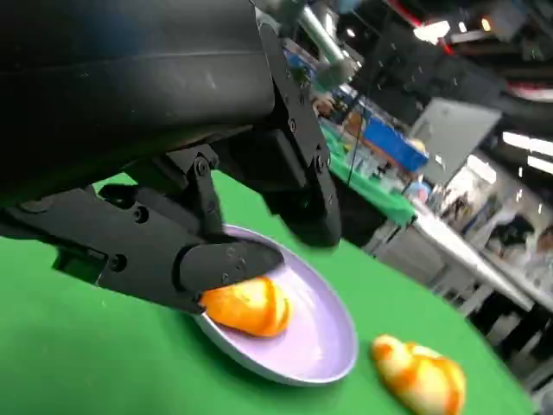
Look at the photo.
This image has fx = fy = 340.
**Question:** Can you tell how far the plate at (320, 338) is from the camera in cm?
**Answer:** 34.9 cm.

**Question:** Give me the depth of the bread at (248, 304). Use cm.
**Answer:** 27.5 cm.

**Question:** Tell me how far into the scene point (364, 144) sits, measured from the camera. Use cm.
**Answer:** 120.4 cm.

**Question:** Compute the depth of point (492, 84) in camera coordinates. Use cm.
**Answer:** 206.0 cm.

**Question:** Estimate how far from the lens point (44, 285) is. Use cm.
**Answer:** 22.9 cm.

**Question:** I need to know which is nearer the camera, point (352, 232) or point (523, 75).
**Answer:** Point (352, 232).

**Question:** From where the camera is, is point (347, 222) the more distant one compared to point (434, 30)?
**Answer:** No.

